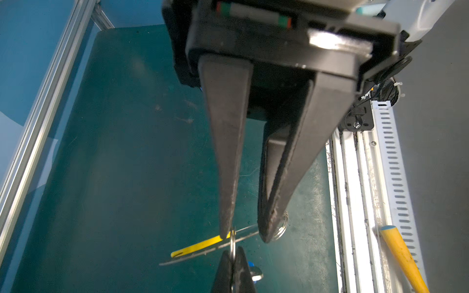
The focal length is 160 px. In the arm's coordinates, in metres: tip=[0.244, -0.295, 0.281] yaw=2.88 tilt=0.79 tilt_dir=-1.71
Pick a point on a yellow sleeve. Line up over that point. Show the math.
Yellow sleeve: pixel (200, 245)
Where the gripper would land: (248, 223)
Gap right in the picture ≈ -0.102 m
Gap up in the picture ≈ -0.039 m
Picture right, in the arm's axes = (cos(yaw), sin(yaw)) = (cos(2.88), sin(2.88)) = (-0.966, 0.259)
Picture up, in the arm's axes = (-sin(yaw), cos(yaw)) = (-0.259, -0.966)
Move = gap right * picture right + gap up * picture up = -0.102 * (-0.966, 0.259) + (-0.039) * (-0.259, -0.966) = (0.109, 0.011) m
New position = tip + move = (0.244, -0.295) + (0.109, 0.011) = (0.353, -0.284) m
Distance to move = sqrt(0.109^2 + 0.011^2) = 0.110 m
Lined up before the move (within 0.02 m)? 0.110 >= 0.02, so no
